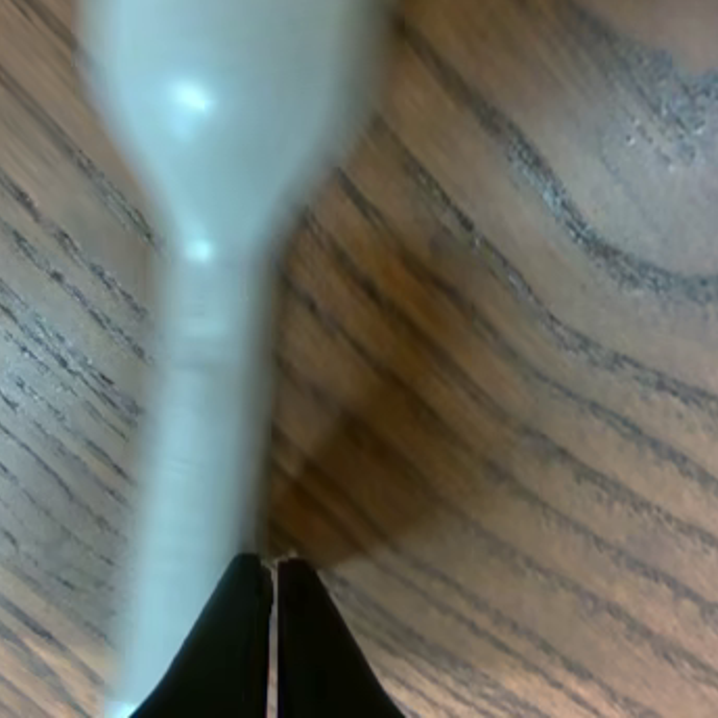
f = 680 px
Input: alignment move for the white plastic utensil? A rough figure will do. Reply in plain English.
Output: Adjust 0 cm to the left and 7 cm up.
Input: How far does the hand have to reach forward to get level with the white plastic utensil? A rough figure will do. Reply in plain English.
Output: Approx. 1 cm.
